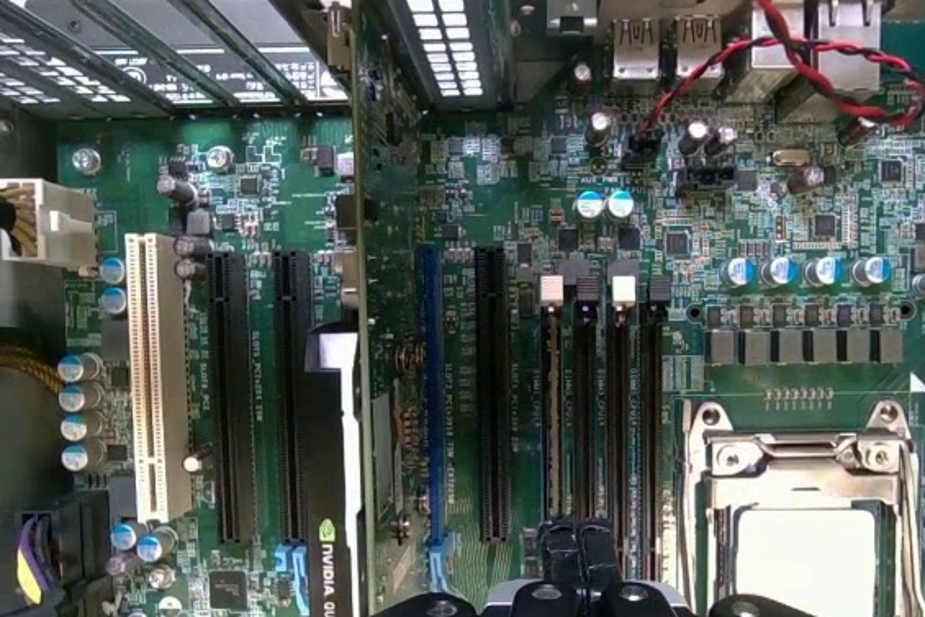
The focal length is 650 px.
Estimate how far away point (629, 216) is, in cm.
20.0
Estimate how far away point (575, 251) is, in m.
0.20
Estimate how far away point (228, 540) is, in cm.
19.7
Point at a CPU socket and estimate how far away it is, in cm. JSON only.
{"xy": [803, 526], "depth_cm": 19.9}
